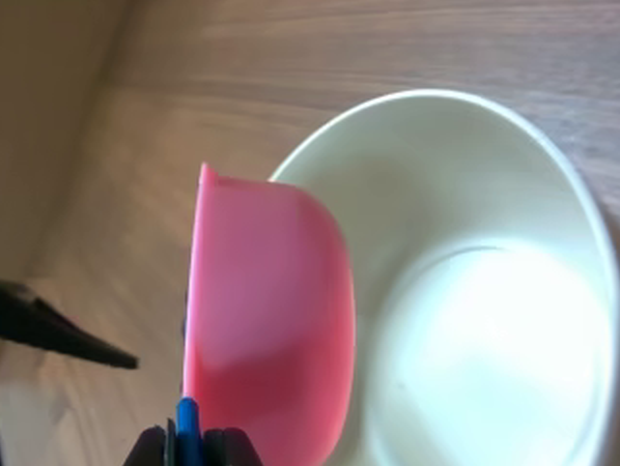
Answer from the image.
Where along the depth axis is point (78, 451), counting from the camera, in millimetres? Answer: 595 millimetres.
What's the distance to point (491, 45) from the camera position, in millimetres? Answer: 333 millimetres.
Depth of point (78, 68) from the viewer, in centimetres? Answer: 83.5 centimetres.
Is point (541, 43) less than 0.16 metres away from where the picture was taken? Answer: No.
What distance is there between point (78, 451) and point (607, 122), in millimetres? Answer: 540 millimetres.
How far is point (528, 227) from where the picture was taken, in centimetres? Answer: 24.2 centimetres.
